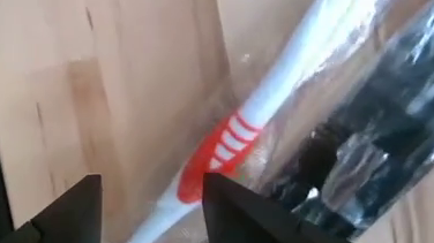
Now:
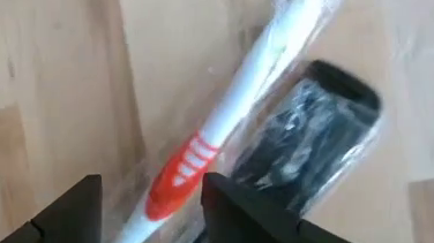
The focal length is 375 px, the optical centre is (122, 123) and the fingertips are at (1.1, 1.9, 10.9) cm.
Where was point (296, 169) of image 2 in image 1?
[423, 108]
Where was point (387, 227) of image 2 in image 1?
out of view
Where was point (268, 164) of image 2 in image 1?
[384, 101]
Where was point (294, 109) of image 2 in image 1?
[425, 31]
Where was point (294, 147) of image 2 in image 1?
[423, 79]
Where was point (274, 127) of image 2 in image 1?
[395, 53]
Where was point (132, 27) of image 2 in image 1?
out of view
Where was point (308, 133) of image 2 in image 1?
out of view
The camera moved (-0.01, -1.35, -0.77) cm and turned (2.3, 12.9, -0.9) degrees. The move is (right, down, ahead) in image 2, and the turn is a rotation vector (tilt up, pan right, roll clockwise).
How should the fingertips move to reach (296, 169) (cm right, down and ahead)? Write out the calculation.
Same point in image 1: (423, 108)
Lens distortion: small
Corrected for the turn = (423, 108) rotated by (-2.3, -12.9, 0.9) degrees = (304, 128)
Disparity in y = 128 - 169 = -41 px
Pixels from centre = 128 - 123 = 5 px
Depth = (focal length * move down - pixels from centre * move ahead) / disparity = (375 * (-1.35) - 5 * (-0.77)) / (-41) = (-506.25 - (-3.85)) / (-41) = -502.4 / (-41) = 12.3 cm
Right of the camera = (x - centre x) * depth / focal length = (296 - 122) * 12.3 / 375 = 5.7 cm
Down from the camera = (y - centre y) * depth / focal length = (169 - 123) * 12.3 / 375 = 1.5 cm
Offset = (right, down, depth) - fingertips = (5.7, 1.5, 12.3) - (1.1, 1.9, 10.9) = (4.6, -0.4, 1.4) cm
Between the fingers? maybe
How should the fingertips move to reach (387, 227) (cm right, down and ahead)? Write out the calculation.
Same point in image 1: out of view, so can't triangulate
Depth: about 13.7 cm
Right of the camera: about 9.8 cm
Down from the camera: about 3.9 cm
Offset = (right, down, depth) - fingertips = (9.8, 3.9, 13.7) - (1.1, 1.9, 10.9) = (8.7, 2.0, 2.8) cm
Between the fingers? no
